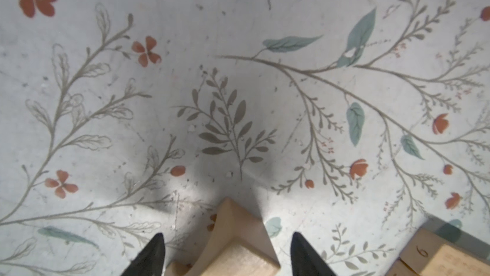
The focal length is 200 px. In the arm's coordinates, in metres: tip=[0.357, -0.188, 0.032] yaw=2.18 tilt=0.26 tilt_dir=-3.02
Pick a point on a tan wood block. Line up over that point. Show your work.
Tan wood block: at (235, 267)
Where the gripper would land: (225, 246)
Gap right in the image ≈ 0.003 m
Gap up in the image ≈ -0.003 m
Image right, in the arm's axes = (cos(yaw), sin(yaw)) = (cos(2.18), sin(2.18)) = (-0.572, 0.820)
Image up, in the arm's axes = (-sin(yaw), cos(yaw)) = (-0.820, -0.572)
Move = gap right × image right + gap up × image up = 0.003 × (-0.572, 0.820) + (-0.003) × (-0.820, -0.572) = (0.001, 0.004) m
Target = tip + move = (0.357, -0.188) + (0.001, 0.004) = (0.358, -0.184) m
Distance to move = √(0.001² + 0.004²) = 0.004 m
Lined up before the move (within 0.02 m)? 0.004 < 0.02, so yes
